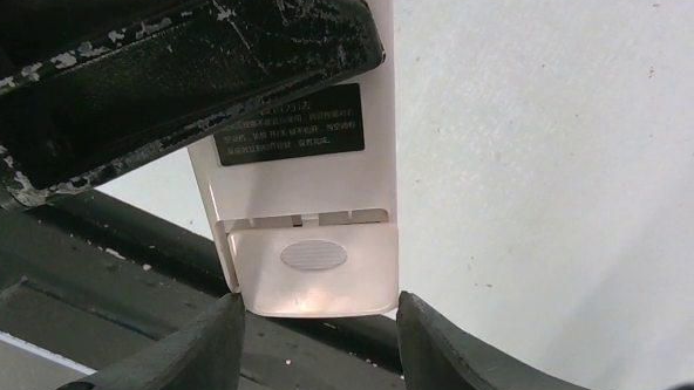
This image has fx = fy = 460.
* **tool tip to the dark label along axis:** 0.010 m.
